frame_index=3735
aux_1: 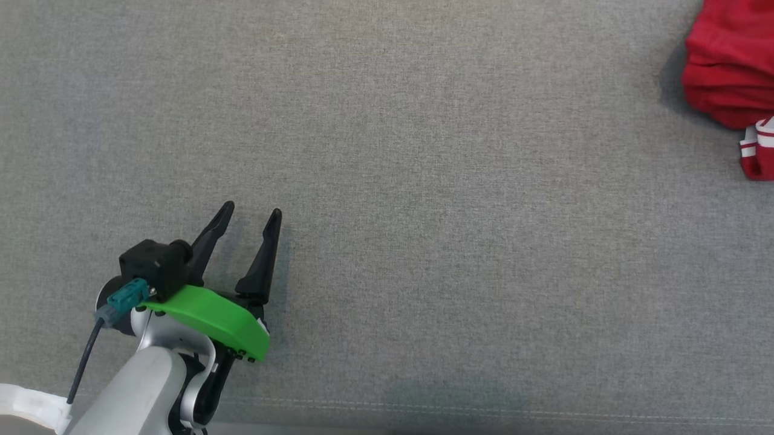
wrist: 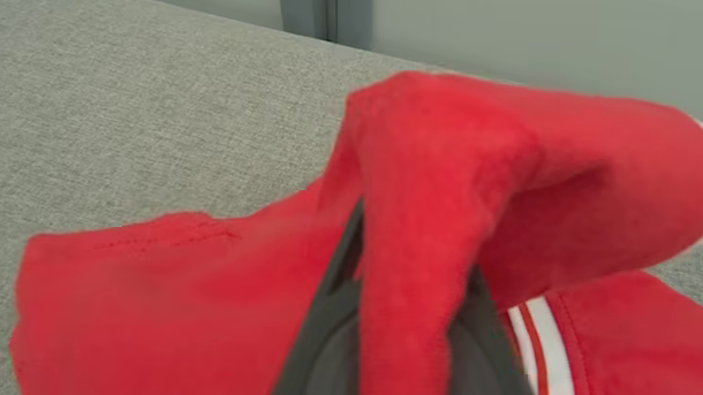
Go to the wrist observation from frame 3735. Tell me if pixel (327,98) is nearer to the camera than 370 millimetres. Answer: Yes.
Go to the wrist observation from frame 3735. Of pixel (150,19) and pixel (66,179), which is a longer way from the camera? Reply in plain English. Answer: Between pixel (66,179) and pixel (150,19), the one that lies farther from the camera is pixel (150,19).
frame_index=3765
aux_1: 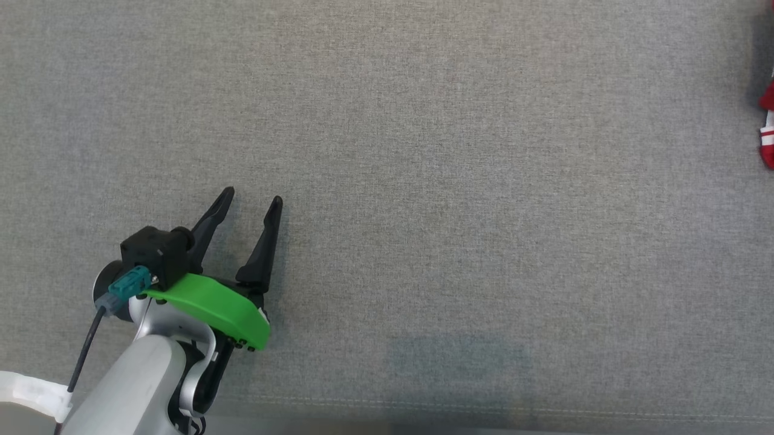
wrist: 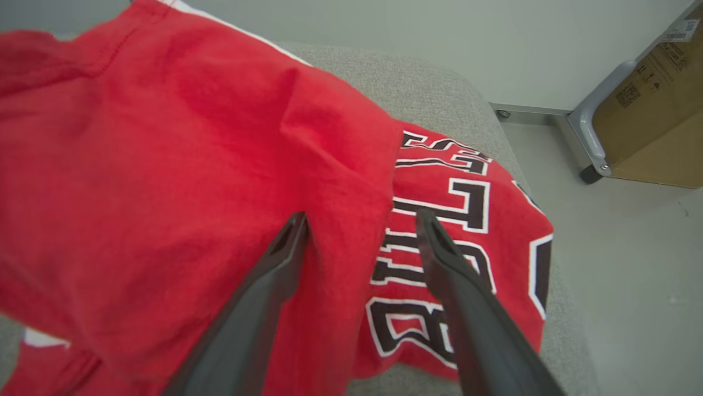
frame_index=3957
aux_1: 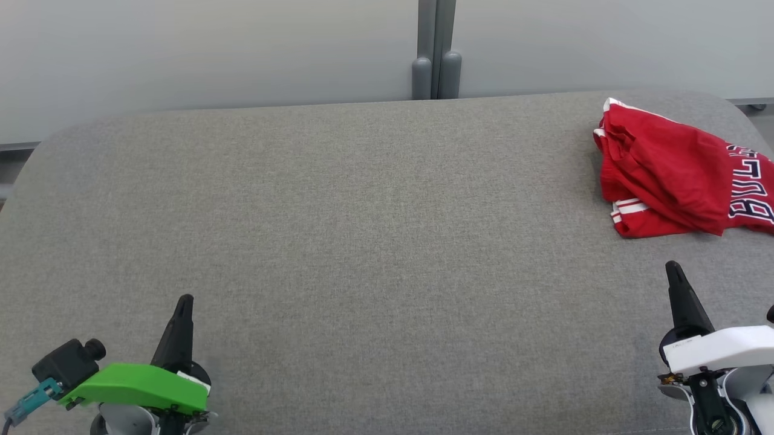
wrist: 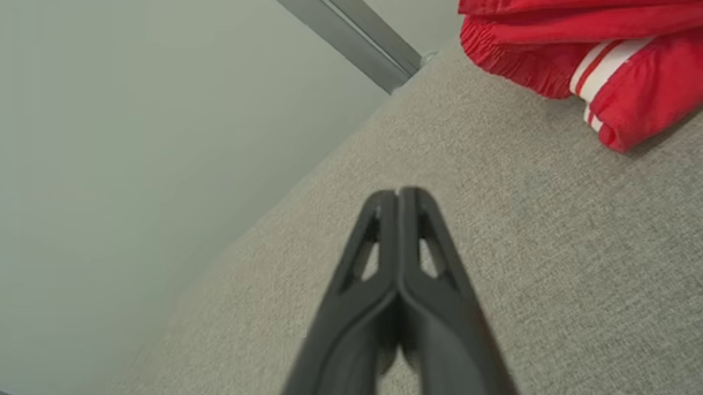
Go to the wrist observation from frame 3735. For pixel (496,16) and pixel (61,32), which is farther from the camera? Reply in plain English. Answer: As for pixel (496,16) and pixel (61,32), the farther away is pixel (496,16).
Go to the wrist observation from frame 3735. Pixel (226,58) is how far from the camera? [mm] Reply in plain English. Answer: Pixel (226,58) lies at roughly 309 millimetres from the camera.
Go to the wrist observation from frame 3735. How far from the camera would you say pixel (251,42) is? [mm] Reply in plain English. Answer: Pixel (251,42) is at a depth of 320 millimetres.
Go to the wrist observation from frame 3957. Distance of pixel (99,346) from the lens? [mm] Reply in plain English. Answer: Relative to the camera, pixel (99,346) sits at a depth of 971 millimetres.
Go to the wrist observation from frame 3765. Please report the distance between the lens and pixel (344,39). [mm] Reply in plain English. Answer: From the lens, pixel (344,39) is about 549 millimetres away.
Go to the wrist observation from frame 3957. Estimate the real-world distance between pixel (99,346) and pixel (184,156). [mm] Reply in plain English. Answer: The Euclidean distance from pixel (99,346) to pixel (184,156) measures 395 millimetres.
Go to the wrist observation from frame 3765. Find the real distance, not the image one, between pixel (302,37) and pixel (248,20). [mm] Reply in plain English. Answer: The direct distance between pixel (302,37) and pixel (248,20) works out to 104 millimetres.
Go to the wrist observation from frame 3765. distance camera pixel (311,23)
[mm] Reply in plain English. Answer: As far as I can tell, pixel (311,23) is 516 millimetres from the camera.
